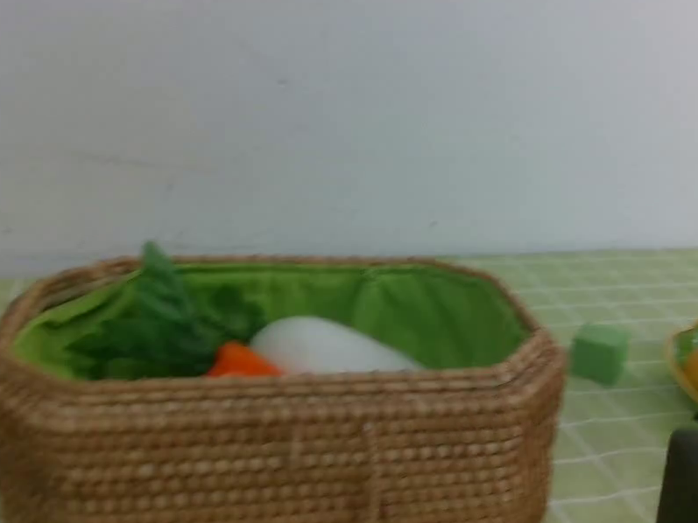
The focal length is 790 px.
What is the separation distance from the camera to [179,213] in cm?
78.0

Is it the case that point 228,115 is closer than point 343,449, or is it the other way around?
point 343,449

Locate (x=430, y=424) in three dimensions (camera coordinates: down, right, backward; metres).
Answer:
(0.071, 0.035, -0.339)

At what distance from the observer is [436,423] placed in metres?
0.339

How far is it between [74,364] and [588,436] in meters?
0.330

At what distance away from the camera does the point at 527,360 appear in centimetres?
36.8

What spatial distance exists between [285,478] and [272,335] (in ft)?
0.385

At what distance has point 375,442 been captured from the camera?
1.114 feet

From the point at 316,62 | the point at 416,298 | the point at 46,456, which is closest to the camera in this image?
the point at 46,456

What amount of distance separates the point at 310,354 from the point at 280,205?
0.375 meters

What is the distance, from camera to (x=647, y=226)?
87.3 centimetres

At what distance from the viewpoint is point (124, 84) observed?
725 mm

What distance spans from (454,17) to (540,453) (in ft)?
1.627

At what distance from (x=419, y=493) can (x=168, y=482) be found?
0.109 m

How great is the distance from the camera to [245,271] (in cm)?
46.9

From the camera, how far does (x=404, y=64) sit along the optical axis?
75.9 cm

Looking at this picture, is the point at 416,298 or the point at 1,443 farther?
the point at 416,298

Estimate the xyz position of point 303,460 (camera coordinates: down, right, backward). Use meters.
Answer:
(0.086, -0.019, -0.341)

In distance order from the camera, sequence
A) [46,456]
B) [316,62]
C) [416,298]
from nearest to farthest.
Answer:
1. [46,456]
2. [416,298]
3. [316,62]

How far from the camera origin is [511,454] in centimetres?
35.2

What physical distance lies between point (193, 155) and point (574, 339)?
0.392m

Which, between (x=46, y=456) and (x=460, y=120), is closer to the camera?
(x=46, y=456)

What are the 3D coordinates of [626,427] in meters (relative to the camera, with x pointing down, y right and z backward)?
(0.116, 0.194, -0.539)
